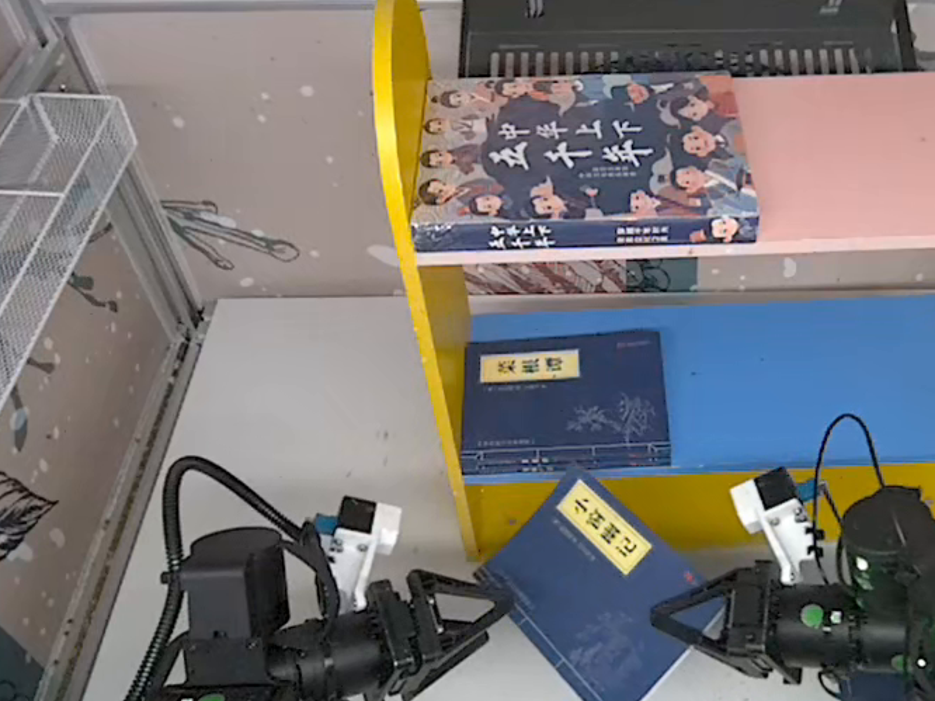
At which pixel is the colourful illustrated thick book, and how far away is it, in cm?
(511, 160), 72.3 cm
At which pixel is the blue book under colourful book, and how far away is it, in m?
(549, 403), 0.928 m
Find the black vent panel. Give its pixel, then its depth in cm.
(576, 31), 95.5 cm
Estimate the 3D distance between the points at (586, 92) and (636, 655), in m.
0.423
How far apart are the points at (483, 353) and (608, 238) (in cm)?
30.4
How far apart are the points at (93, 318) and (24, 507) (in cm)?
23.5
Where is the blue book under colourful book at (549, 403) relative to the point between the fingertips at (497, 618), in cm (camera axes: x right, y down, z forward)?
2.9, -16.1, 15.6
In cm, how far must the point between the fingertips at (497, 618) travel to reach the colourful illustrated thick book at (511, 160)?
33.9
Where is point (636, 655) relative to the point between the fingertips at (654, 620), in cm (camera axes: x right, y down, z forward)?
-1.4, 2.4, -0.8
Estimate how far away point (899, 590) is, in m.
0.626
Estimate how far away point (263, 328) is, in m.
1.238
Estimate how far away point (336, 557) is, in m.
0.748
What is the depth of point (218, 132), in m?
1.082
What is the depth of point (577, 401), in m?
0.924
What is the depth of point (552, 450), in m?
0.894
